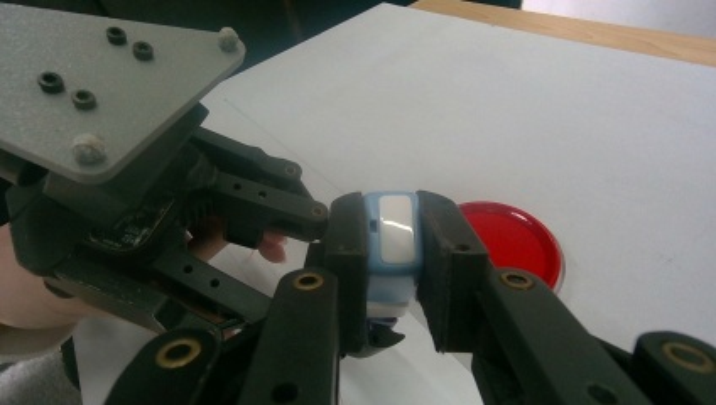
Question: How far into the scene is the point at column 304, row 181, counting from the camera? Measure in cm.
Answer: 29.9 cm

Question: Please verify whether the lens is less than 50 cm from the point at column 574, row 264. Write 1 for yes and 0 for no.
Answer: 1

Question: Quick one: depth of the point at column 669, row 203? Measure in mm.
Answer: 220 mm

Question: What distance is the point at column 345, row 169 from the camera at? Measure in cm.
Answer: 30.0 cm

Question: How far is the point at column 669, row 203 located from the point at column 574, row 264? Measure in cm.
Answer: 7.6 cm

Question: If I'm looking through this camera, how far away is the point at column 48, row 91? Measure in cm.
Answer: 8.1 cm

